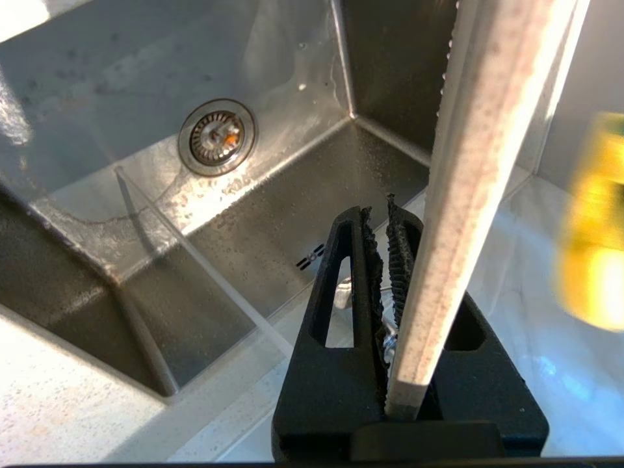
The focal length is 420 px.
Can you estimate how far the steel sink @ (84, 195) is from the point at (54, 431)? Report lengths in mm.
271 mm

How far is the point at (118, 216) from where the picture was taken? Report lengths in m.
0.578 m

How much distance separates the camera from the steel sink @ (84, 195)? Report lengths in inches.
21.1 in

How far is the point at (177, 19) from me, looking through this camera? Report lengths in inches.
18.9 in

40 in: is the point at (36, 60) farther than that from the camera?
nope

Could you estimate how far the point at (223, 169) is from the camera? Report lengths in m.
0.641 m

